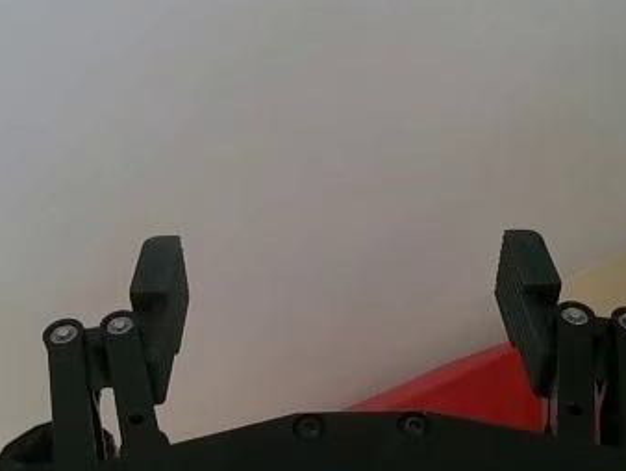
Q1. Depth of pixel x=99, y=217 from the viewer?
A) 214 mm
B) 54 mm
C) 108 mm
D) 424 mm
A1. D

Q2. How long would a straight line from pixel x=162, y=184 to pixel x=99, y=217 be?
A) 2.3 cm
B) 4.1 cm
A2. B

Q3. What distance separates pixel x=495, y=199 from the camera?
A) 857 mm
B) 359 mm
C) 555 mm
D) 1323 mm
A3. C

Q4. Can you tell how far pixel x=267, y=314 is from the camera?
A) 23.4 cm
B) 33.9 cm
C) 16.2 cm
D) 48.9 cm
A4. D

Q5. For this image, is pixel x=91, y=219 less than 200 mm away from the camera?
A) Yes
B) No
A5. B

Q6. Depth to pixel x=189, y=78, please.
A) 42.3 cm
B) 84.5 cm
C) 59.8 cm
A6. A

